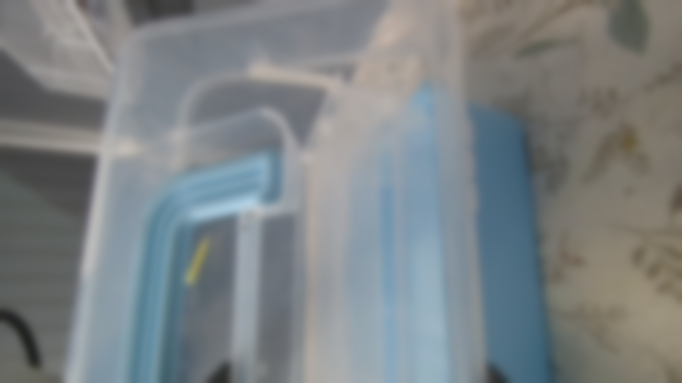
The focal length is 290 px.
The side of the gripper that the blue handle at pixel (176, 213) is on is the left.
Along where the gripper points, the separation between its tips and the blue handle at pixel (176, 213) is 3.6 centimeters.
